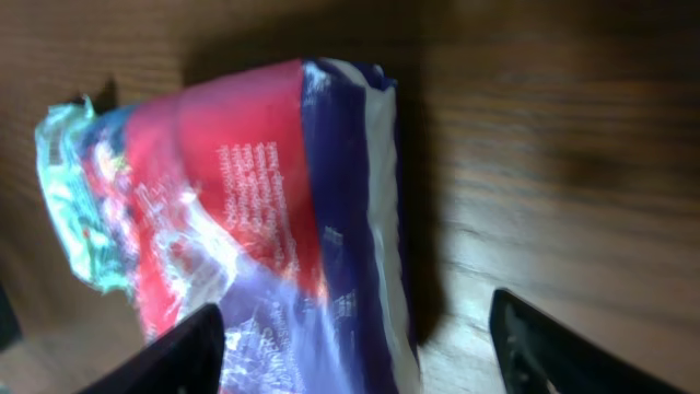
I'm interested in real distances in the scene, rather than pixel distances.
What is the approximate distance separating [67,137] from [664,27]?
0.264 metres

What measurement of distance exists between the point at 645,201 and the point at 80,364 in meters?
0.528

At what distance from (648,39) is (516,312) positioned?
7.8 cm

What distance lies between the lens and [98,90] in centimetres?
21.2

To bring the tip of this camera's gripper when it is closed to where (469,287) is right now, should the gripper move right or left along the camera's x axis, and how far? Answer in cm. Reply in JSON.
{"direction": "right", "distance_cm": 4.8}

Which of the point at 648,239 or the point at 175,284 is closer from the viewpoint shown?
the point at 648,239

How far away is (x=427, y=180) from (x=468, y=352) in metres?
0.077

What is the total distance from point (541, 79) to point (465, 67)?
0.075 feet

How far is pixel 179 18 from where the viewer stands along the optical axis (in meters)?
0.164

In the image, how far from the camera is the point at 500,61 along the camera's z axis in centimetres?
10.9

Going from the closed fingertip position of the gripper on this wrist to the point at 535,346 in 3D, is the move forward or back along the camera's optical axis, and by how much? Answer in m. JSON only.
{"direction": "back", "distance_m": 0.021}

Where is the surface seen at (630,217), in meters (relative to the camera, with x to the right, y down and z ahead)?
(0.085, 0.007, 0.106)

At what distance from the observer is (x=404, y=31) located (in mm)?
119

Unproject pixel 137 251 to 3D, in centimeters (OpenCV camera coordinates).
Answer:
(-8.3, 2.2, 14.0)

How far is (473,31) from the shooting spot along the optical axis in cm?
10.9

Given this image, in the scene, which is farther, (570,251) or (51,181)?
(51,181)

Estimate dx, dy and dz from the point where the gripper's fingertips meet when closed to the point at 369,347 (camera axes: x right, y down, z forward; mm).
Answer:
(7, 12, 13)

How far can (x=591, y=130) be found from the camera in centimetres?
10.3

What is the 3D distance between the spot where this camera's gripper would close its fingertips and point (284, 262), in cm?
2.6

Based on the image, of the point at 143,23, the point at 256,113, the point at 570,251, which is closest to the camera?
the point at 256,113

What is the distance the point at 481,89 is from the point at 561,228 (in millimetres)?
52

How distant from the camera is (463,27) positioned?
11.0 centimetres

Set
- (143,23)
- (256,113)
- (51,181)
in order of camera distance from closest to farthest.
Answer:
(256,113) → (143,23) → (51,181)

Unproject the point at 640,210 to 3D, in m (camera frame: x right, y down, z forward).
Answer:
(0.087, 0.004, 0.104)

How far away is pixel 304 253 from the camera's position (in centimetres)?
10.2

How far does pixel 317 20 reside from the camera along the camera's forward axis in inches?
5.21

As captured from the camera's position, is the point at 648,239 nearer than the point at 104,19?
Yes
